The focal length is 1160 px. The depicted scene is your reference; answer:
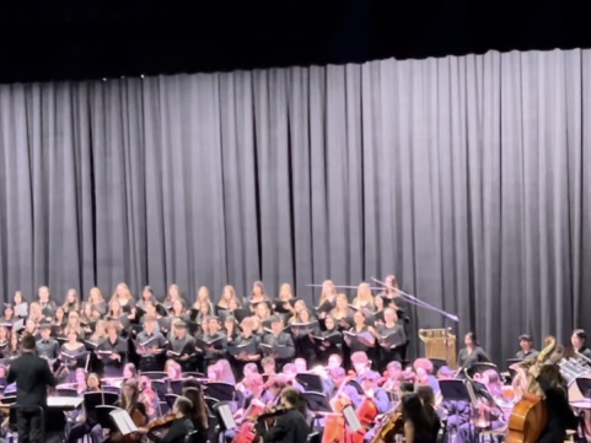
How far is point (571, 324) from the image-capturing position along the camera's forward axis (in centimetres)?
1416

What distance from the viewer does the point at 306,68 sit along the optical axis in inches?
595

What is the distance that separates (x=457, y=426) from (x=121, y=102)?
650 centimetres

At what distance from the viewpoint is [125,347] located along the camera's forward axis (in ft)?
42.9

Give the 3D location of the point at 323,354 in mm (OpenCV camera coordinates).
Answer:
(313, 1482, 13016)

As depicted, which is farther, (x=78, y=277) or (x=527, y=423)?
(x=78, y=277)

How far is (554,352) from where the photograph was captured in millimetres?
11783

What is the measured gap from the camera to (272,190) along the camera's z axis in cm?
1525

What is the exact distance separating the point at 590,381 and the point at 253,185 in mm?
6374

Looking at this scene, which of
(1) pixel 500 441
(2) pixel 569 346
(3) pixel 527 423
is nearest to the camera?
(3) pixel 527 423

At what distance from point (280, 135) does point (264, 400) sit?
5397mm

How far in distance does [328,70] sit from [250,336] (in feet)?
13.1

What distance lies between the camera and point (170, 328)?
1319 centimetres

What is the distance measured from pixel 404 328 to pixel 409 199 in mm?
2166

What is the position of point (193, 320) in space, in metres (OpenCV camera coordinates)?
(-1.17, 1.14, 13.26)

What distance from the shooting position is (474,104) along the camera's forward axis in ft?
48.1

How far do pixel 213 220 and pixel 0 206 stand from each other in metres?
3.04

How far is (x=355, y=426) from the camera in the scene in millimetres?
9586

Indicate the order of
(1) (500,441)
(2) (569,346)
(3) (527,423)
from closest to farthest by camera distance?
(3) (527,423)
(1) (500,441)
(2) (569,346)

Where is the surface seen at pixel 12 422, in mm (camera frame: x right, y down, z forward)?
(-2622, 1873, 10622)

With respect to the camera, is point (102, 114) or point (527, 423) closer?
point (527, 423)

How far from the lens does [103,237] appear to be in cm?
1539

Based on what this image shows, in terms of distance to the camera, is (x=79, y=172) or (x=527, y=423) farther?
(x=79, y=172)
